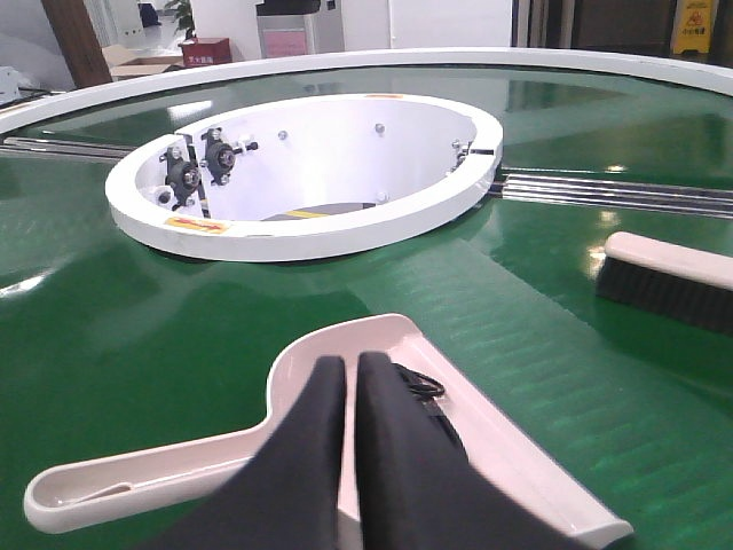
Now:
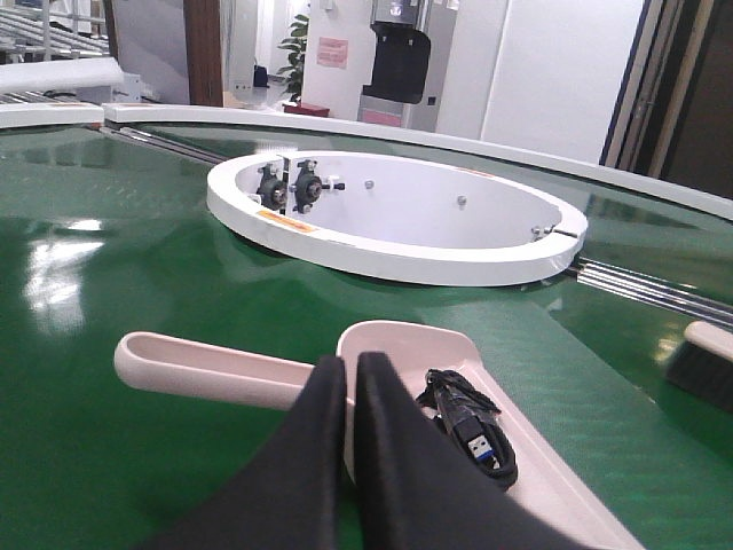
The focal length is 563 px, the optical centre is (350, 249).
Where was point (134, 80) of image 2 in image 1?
[5, 73]
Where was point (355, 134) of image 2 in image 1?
[257, 75]
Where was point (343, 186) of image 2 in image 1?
[255, 145]
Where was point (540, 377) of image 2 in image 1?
[479, 330]
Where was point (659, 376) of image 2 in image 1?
[590, 292]
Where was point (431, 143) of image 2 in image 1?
[338, 65]
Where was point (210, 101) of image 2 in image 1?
[94, 74]
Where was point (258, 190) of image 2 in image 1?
[166, 180]
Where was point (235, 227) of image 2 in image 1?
[148, 241]
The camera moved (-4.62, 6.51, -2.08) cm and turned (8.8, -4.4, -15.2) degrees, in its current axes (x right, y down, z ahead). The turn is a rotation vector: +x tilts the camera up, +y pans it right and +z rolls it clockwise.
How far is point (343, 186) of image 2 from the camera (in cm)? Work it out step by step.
Same point in image 1: (255, 145)
Lens distortion: small
Without the rotation = (255, 145) rotated by (-8.8, 4.4, 15.2) degrees = (318, 217)
Shift in y = 217 - 186 = 31 px
Pixels from centre = 217 - 249 = -32 px
Depth = (focal length × move down - pixels from centre × move ahead) / shift = (563 × 6.51 - (-32) × (-2.08)) / 31 = (3665.13 - 66.56) / 31 = 3598.57 / 31 = 116.1 cm
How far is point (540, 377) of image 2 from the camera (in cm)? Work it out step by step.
Same point in image 1: (479, 330)
Lens distortion: small
Without the rotation = (479, 330) rotated by (-8.8, 4.4, 15.2) degrees = (492, 462)
Shift in y = 462 - 377 = 85 px
Pixels from centre = 462 - 249 = 213 px
Depth = (focal length × move down - pixels from centre × move ahead) / shift = (563 × 6.51 - 213 × (-2.08)) / 85 = (3665.13 - (-443.04)) / 85 = 4108.17 / 85 = 48.3 cm
